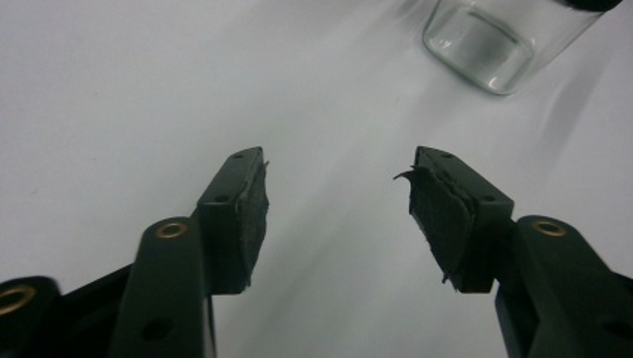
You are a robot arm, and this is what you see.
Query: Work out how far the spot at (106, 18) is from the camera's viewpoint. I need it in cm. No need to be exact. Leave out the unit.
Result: 20
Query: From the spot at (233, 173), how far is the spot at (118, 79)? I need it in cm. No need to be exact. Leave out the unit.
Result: 14
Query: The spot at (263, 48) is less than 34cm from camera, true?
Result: Yep.
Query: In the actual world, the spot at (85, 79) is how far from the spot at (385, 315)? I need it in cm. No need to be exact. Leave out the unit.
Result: 20
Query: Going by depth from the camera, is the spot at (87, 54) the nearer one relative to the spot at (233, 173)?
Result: Nope.
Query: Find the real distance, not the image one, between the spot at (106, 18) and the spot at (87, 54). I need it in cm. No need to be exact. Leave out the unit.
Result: 3
